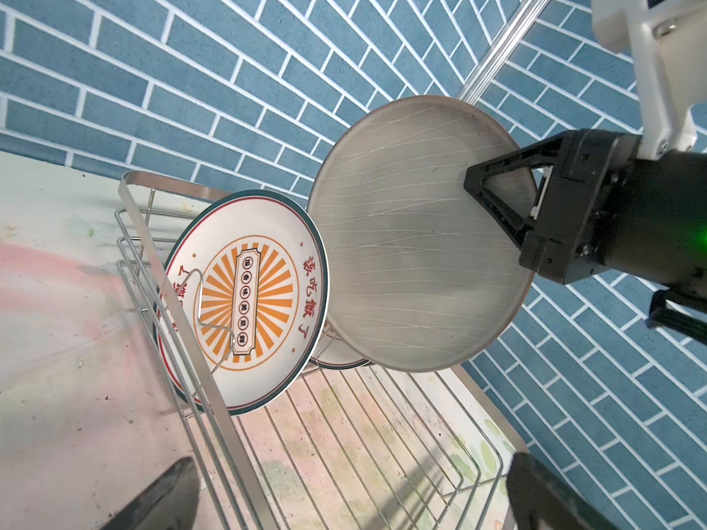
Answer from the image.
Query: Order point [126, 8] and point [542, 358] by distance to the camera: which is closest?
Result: Point [126, 8].
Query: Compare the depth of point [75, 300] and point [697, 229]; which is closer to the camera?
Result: Point [697, 229].
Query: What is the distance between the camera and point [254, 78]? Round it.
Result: Roughly 49 centimetres.
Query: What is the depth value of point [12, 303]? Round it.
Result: Roughly 26 centimetres.
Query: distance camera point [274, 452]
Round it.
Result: Roughly 30 centimetres.
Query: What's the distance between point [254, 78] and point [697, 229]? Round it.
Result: Roughly 53 centimetres.
